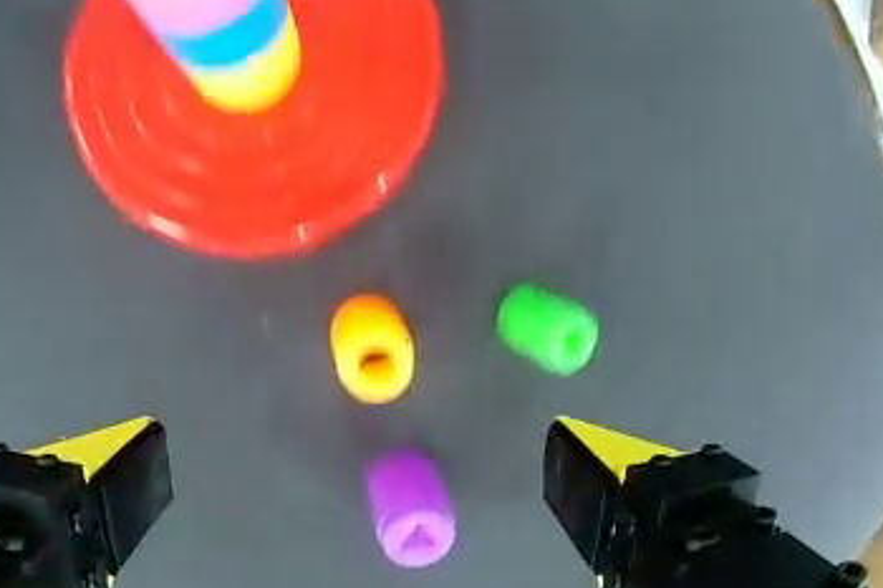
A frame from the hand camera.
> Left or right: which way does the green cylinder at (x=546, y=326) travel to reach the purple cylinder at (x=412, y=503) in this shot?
left
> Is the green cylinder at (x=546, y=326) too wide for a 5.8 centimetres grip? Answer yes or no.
no
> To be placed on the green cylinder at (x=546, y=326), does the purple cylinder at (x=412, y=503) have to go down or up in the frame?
up
